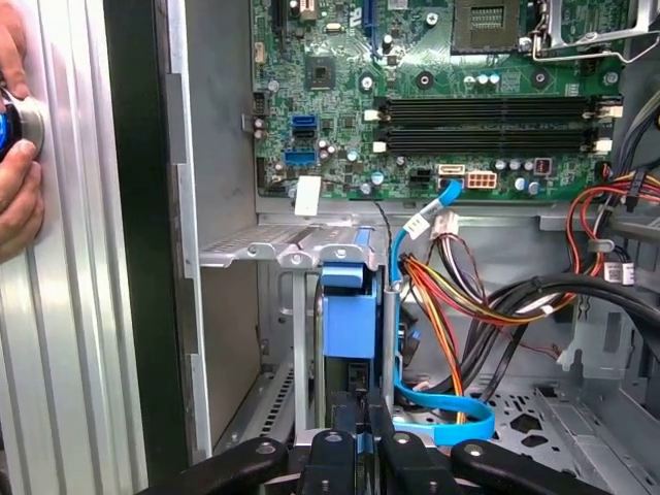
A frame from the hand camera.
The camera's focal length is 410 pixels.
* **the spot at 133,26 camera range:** 14.1 cm.
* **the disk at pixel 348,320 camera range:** 16.9 cm.
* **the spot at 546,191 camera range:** 28.5 cm.
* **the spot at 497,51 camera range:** 27.1 cm.
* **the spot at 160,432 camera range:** 17.0 cm.
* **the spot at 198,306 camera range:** 16.6 cm.
